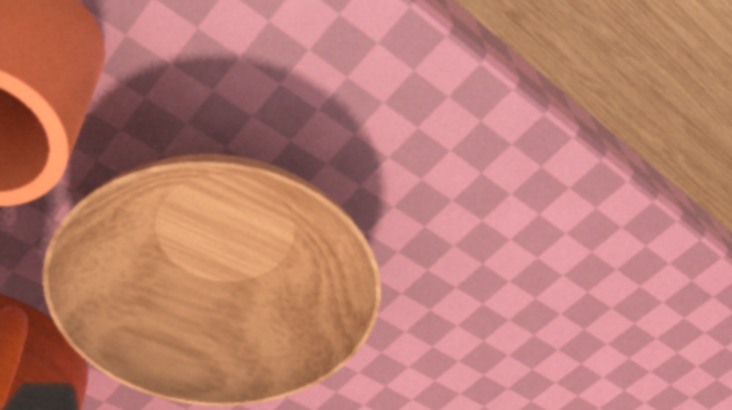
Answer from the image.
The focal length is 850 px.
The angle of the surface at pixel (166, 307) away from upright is 44 degrees.
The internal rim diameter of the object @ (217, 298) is 10.2 centimetres.
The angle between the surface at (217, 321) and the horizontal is 46 degrees.
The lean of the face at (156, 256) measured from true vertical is 50 degrees.
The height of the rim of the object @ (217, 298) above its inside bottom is 3.5 centimetres.
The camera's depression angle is 53 degrees.
